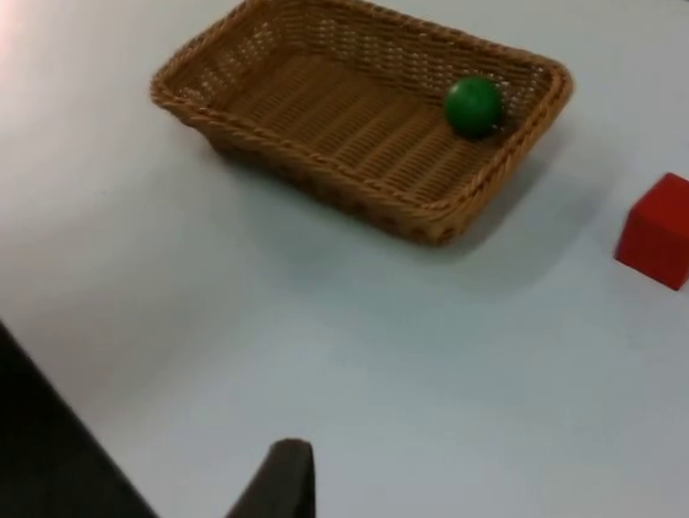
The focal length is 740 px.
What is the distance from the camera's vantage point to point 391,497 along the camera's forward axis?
41.3 cm

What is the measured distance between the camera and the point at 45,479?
1255 mm

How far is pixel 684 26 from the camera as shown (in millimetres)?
727

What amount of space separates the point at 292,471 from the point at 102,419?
391mm

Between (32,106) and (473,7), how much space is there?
43.6 cm

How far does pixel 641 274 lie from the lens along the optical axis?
51.6 centimetres

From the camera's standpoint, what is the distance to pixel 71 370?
1.591ft

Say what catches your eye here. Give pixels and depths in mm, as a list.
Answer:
- basket (324, 111): 643 mm
- ball (472, 104): 575 mm
- cube (672, 231): 477 mm

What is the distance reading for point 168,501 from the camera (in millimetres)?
418

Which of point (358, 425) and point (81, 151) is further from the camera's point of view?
point (81, 151)

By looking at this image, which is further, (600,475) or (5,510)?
(5,510)

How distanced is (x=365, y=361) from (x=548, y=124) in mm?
214

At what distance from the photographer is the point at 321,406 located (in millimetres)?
455

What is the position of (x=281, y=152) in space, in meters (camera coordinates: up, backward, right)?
(0.075, -0.532, -0.045)

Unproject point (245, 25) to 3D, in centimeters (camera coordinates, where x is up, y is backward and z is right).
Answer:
(20.3, -66.4, -8.6)

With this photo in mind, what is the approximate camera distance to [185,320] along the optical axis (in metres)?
0.508

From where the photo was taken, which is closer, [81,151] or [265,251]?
[265,251]

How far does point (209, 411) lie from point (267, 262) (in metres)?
0.128
